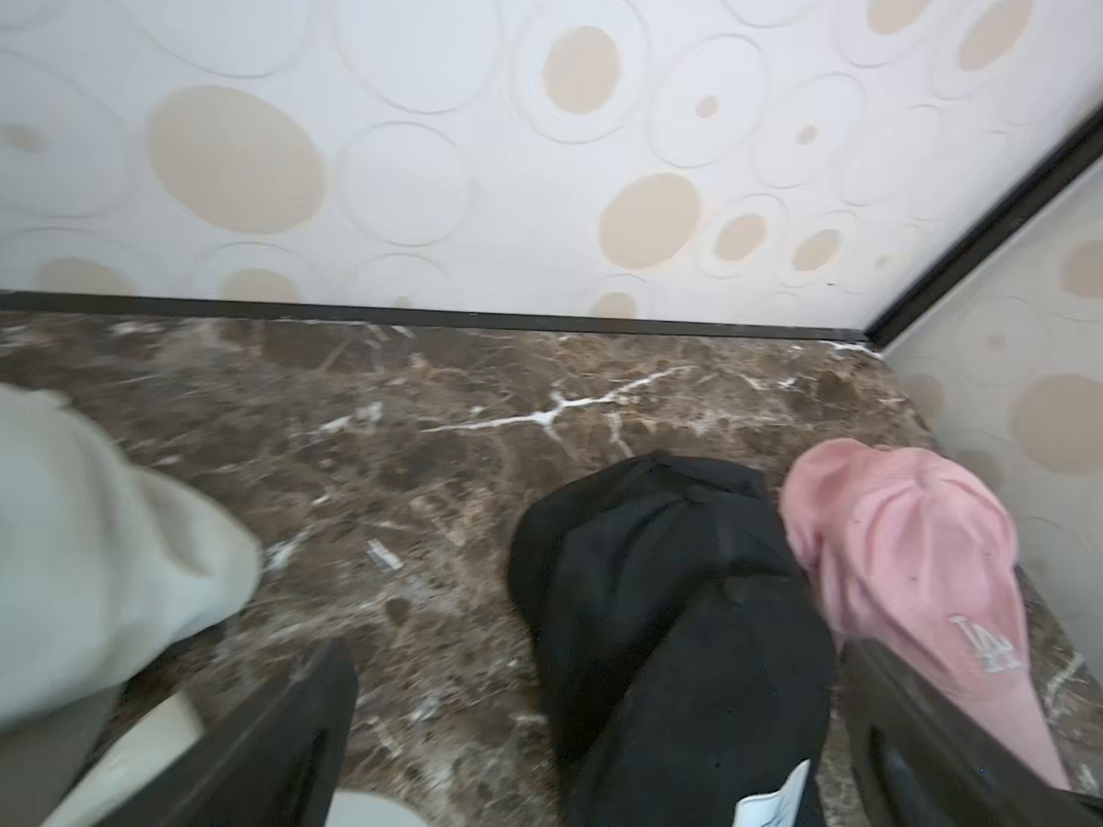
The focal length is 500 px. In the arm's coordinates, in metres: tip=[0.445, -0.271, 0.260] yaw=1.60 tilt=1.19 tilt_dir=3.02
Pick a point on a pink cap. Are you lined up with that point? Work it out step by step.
Pink cap: pixel (900, 532)
Going straight down, the gripper lands at: (434, 767)
Gap right in the image ≈ 0.321 m
Gap up in the image ≈ 0.140 m
Image right, in the arm's axes = (cos(yaw), sin(yaw)) = (cos(1.60), sin(1.60)) = (-0.029, 1.000)
Image up, in the arm's axes = (-sin(yaw), cos(yaw)) = (-1.000, -0.029)
Move = gap right × image right + gap up × image up = 0.321 × (-0.029, 1.000) + 0.140 × (-1.000, -0.029) = (-0.149, 0.317) m
New position = tip + move = (0.445, -0.271) + (-0.149, 0.317) = (0.296, 0.046) m
Length of the move = √((-0.149)² + 0.317²) = 0.350 m
Lined up (within 0.02 m)? 0.350 ≥ 0.02, so no
